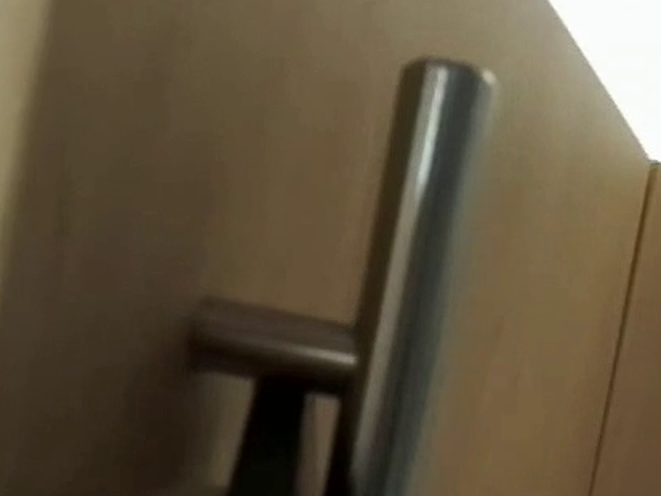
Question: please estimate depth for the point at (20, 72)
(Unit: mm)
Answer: 122 millimeters

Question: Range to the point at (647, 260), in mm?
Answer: 493 millimeters

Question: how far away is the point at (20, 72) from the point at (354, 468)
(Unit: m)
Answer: 0.061 meters

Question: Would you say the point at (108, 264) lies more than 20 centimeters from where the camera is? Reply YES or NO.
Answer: NO

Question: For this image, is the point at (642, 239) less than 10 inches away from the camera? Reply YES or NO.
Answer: NO

